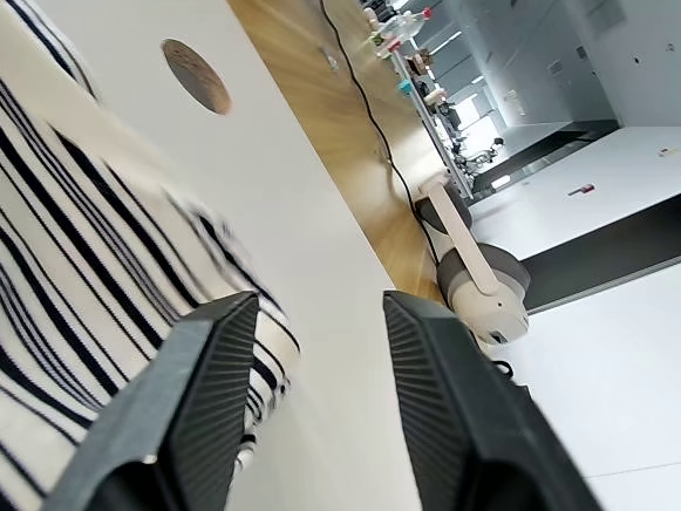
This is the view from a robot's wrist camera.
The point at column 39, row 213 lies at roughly 0.110 meters from the camera.
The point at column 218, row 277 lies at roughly 0.164 meters from the camera.
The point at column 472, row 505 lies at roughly 0.054 meters from the camera.
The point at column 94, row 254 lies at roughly 0.119 meters from the camera.
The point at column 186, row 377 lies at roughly 0.061 meters from the camera.
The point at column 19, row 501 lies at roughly 0.074 meters from the camera.
